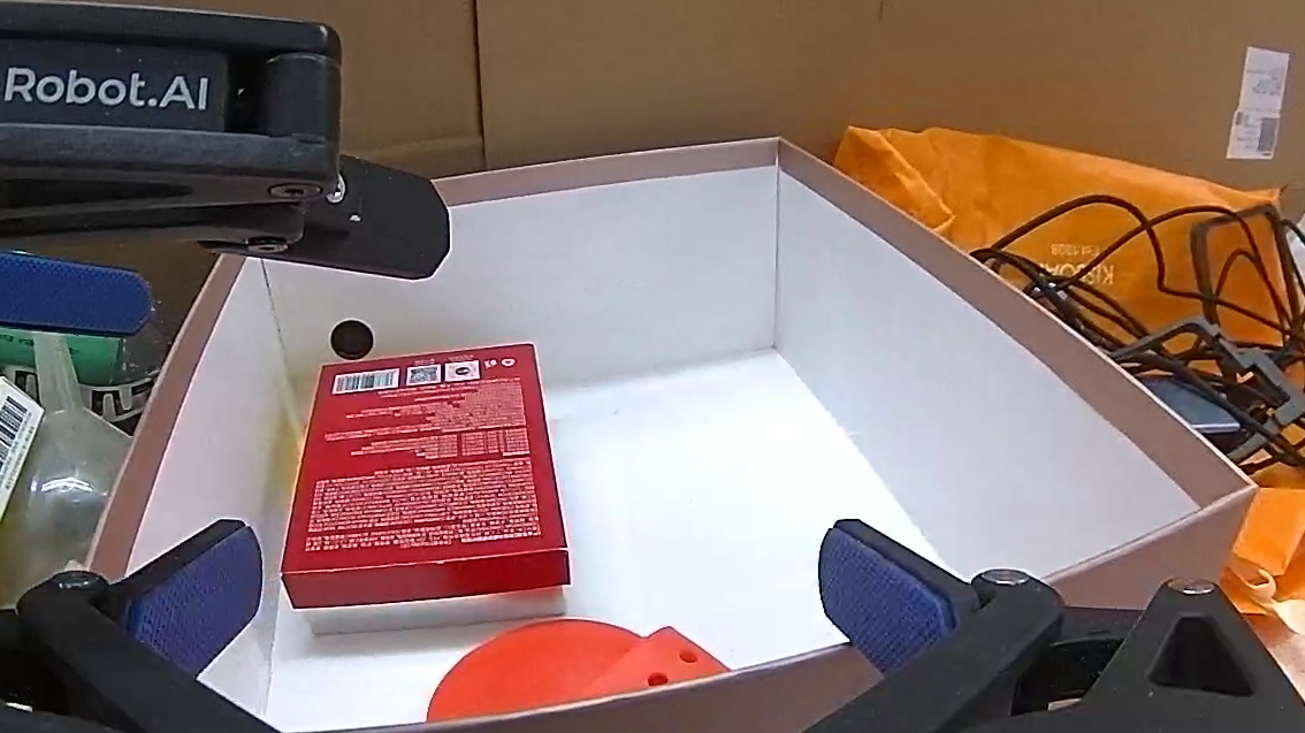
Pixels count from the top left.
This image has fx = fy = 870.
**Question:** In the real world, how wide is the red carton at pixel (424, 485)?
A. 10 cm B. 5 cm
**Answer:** A

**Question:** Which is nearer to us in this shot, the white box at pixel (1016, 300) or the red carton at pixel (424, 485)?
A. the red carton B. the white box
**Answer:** B

